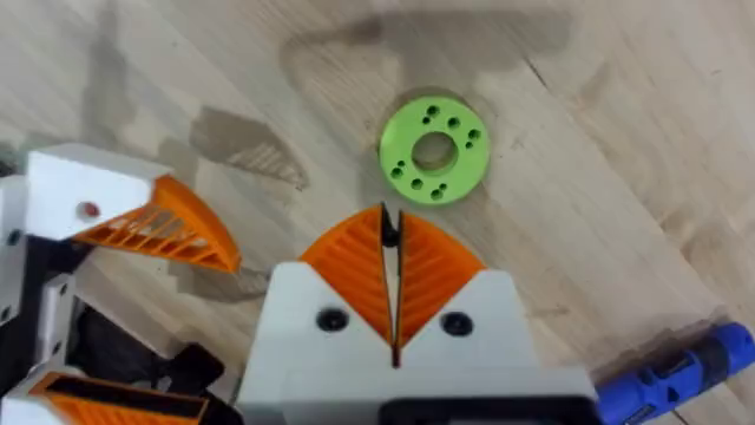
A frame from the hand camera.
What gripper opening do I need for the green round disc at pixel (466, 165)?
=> 3.4 inches.
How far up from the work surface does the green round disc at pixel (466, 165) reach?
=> 0.8 inches.
